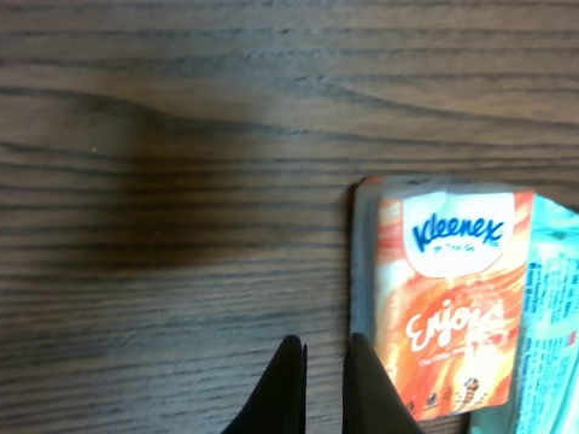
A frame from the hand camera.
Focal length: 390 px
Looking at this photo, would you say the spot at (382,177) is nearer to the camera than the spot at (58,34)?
no
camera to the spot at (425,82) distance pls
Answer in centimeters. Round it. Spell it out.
twelve centimetres
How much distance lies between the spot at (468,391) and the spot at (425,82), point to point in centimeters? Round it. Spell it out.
ten centimetres
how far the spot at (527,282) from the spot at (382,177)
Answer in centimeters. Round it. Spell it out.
six centimetres
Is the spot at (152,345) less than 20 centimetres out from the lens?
yes
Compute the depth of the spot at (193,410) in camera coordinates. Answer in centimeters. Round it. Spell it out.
thirteen centimetres
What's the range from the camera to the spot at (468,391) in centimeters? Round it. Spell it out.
twelve centimetres
